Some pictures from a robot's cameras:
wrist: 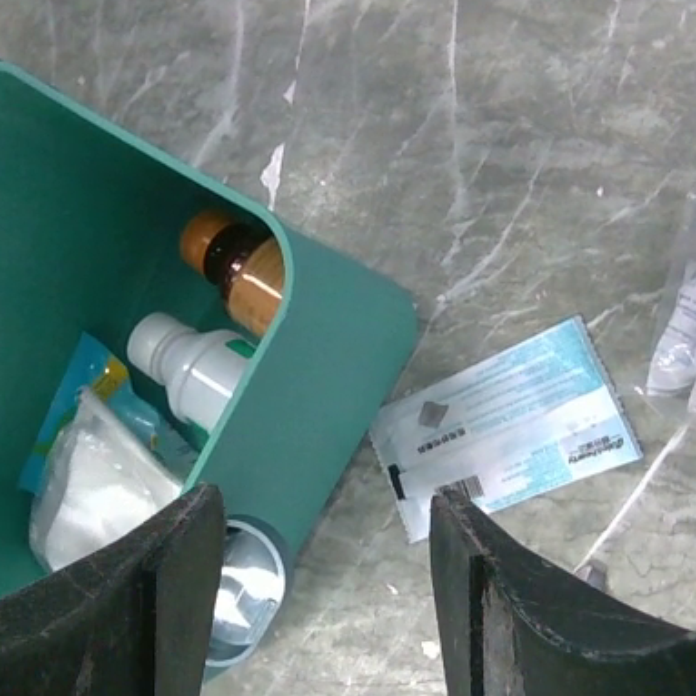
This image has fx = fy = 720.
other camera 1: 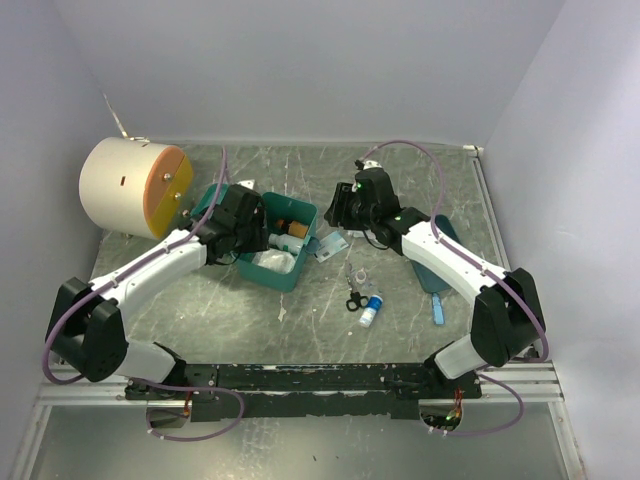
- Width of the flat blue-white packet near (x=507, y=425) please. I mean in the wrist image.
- Around 2.3 in across.
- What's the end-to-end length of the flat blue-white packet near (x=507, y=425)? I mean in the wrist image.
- It's 3.9 in long.
